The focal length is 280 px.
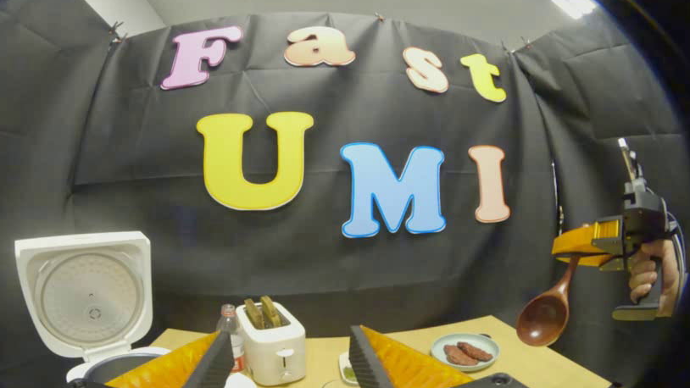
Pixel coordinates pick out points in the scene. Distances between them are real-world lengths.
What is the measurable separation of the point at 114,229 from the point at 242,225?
1.516ft

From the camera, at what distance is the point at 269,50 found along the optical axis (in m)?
0.844

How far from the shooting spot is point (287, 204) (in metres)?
0.814

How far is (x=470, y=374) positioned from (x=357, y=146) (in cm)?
86.1

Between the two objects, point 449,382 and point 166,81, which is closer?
point 449,382

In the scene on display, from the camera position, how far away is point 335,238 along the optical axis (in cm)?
83.9

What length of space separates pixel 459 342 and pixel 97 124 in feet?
5.056

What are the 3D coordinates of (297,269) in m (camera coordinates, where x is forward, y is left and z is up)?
(0.805, 0.143, -0.269)

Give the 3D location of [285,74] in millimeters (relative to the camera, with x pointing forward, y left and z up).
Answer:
(845, 186, 480)

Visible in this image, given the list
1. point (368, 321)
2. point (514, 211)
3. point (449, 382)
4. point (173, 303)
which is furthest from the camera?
point (514, 211)

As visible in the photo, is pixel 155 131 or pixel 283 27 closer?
pixel 155 131

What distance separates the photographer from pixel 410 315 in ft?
2.874

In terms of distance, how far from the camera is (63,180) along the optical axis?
0.544 m

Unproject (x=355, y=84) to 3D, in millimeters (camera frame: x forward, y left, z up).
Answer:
(897, -54, 444)

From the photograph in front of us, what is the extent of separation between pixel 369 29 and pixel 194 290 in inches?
51.35

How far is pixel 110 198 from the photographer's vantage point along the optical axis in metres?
0.657

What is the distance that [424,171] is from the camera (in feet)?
2.998

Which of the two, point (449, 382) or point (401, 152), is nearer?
point (449, 382)

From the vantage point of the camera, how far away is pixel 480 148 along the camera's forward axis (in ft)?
3.156

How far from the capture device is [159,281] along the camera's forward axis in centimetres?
68.5

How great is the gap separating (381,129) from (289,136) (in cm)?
31.0

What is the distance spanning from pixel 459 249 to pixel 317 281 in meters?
0.536

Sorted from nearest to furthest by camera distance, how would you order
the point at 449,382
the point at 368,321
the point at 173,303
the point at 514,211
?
the point at 449,382, the point at 173,303, the point at 368,321, the point at 514,211
